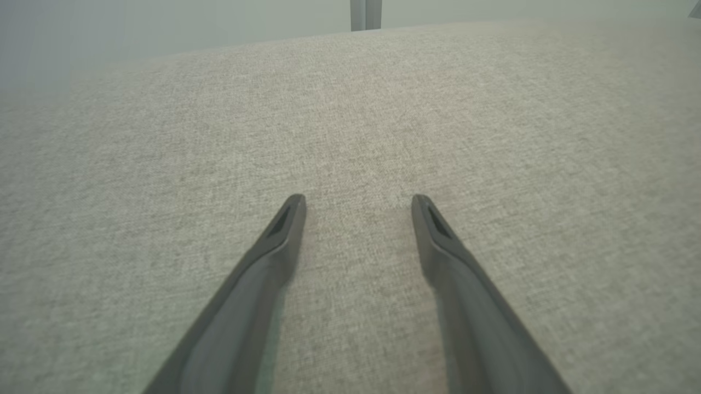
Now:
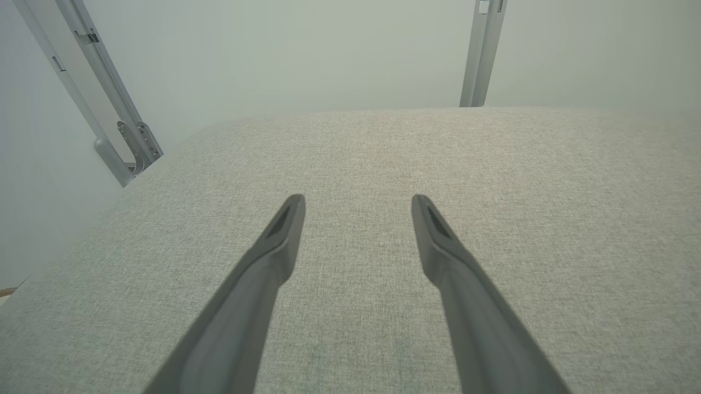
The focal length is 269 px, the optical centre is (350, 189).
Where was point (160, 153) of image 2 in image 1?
out of view
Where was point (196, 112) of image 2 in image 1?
out of view
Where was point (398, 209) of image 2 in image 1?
[161, 275]
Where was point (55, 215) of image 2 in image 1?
out of view
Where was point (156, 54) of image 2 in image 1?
out of view
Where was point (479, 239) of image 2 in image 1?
[358, 331]
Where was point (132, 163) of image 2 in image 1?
out of view
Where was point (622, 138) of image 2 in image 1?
[564, 46]
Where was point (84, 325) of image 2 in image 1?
out of view
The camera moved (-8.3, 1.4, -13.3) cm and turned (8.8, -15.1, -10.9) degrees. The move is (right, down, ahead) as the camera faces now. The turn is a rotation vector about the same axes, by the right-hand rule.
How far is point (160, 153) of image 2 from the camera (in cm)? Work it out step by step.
Match in image 1: out of view, so can't triangulate
Depth ≈ 77.9 cm
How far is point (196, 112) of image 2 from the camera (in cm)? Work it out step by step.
Match in image 1: out of view, so can't triangulate
Depth ≈ 72.3 cm
